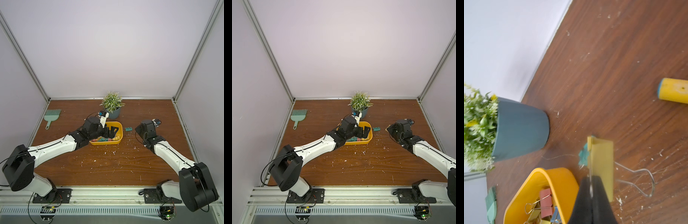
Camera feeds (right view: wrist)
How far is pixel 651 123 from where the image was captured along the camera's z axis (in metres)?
0.17

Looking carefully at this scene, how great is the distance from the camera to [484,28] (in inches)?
13.10

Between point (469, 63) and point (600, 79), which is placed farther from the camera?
point (469, 63)

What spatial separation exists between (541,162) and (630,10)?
380mm

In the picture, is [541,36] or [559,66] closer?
[559,66]

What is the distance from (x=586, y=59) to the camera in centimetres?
27.9

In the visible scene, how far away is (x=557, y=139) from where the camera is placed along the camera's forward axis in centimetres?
31.4

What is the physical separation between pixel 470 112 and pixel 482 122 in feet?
0.09

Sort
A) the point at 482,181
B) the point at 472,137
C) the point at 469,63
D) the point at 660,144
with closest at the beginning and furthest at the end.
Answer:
the point at 660,144 → the point at 472,137 → the point at 469,63 → the point at 482,181

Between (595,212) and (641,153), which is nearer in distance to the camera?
(595,212)

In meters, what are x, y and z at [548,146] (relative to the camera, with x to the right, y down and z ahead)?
(-0.070, 0.085, 0.337)

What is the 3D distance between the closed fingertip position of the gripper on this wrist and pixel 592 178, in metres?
0.01

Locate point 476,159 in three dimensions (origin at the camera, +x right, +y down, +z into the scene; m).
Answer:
(-0.179, 0.081, 0.242)

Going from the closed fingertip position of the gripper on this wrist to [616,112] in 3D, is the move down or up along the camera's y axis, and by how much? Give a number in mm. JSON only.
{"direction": "up", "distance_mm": 51}

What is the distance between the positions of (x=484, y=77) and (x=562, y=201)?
414 mm

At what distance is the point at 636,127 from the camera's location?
7.25 inches

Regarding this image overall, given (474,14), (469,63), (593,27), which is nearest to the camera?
(593,27)

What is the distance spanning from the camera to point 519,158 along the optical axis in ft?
1.47

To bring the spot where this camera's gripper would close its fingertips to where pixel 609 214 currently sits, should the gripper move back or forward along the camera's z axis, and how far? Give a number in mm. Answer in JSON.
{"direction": "back", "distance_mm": 36}

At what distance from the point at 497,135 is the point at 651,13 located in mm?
326

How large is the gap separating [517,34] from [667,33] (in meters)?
0.37

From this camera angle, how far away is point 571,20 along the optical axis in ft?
1.10

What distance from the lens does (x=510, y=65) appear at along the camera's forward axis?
1.382ft

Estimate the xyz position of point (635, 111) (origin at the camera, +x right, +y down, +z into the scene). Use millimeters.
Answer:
(93, -1, 188)

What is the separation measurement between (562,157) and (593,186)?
227 mm

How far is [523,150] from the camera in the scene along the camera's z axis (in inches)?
11.68

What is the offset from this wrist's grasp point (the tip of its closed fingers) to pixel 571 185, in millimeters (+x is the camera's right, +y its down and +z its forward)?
(-16, 73, 135)
